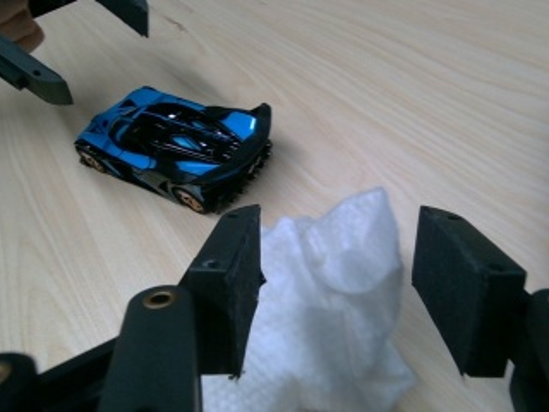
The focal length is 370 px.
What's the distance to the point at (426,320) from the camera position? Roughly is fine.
16 centimeters

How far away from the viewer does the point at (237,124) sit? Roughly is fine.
22 centimeters

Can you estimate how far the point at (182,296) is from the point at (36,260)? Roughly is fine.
20 centimeters

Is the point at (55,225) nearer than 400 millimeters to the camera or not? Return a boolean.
true

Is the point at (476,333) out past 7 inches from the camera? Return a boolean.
false

